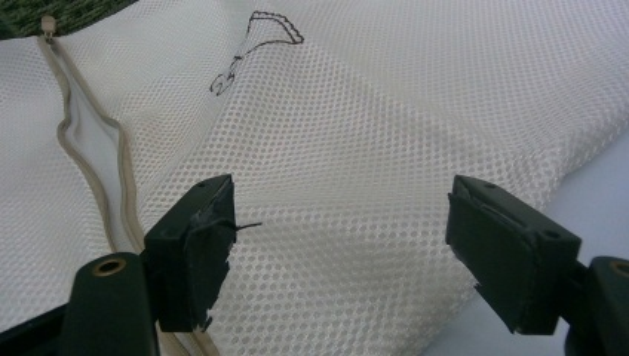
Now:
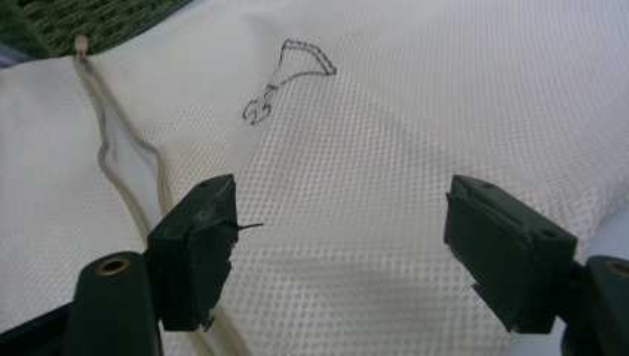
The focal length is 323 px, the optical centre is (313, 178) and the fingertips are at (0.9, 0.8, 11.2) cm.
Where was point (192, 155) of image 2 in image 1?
[156, 128]
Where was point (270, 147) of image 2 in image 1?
[232, 114]
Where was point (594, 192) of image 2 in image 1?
[557, 143]
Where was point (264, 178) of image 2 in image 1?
[225, 146]
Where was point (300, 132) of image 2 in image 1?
[264, 99]
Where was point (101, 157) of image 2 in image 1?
[61, 134]
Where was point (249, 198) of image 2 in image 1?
[209, 165]
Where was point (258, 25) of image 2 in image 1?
[229, 1]
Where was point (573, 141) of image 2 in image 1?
[542, 100]
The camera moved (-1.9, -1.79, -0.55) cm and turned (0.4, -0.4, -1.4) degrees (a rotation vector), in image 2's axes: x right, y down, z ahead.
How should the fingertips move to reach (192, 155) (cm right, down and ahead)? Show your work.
Same point in image 1: (156, 128)
Lens distortion: small
Corrected for the turn = (156, 128) rotated by (-0.4, 0.4, 1.4) degrees = (160, 127)
Disparity in x = 160 - 192 = -32 px
Pixels from centre = 160 - 313 = -153 px
Depth = (focal length * move right - pixels from centre * move ahead) / disparity = (323 * (-1.9) - (-153) * (-0.55)) / (-32) = (-613.7 - 84.15) / (-32) = -697.85 / (-32) = 21.8 cm
Right of the camera = (x - centre x) * depth / focal length = (192 - 313) * 21.8 / 323 = -8.2 cm
Down from the camera = (y - centre y) * depth / focal length = (155 - 178) * 21.8 / 323 = -1.6 cm
From the fingertips = (right, down, depth) - fingertips = (-8.2, -1.6, 21.8) - (0.9, 0.8, 11.2) = (-9.1, -2.4, 10.6) cm
Between the fingers? no
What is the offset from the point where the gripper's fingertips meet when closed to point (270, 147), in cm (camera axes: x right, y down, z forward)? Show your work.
Same point in image 1: (232, 114)
Lens distortion: small
Corrected for the turn = (232, 114) rotated by (-0.4, 0.4, 1.4) degrees = (236, 115)
Disparity in x = 236 - 270 = -34 px
Pixels from centre = 236 - 313 = -77 px
Depth = (focal length * move right - pixels from centre * move ahead) / disparity = (323 * (-1.9) - (-77) * (-0.55)) / (-34) = (-613.7 - 42.35) / (-34) = -656.05 / (-34) = 19.3 cm
Right of the camera = (x - centre x) * depth / focal length = (270 - 313) * 19.3 / 323 = -2.6 cm
Down from the camera = (y - centre y) * depth / focal length = (147 - 178) * 19.3 / 323 = -1.9 cm
From the fingertips = (right, down, depth) - fingertips = (-2.6, -1.9, 19.3) - (0.9, 0.8, 11.2) = (-3.5, -2.7, 8.1) cm
Between the fingers? no
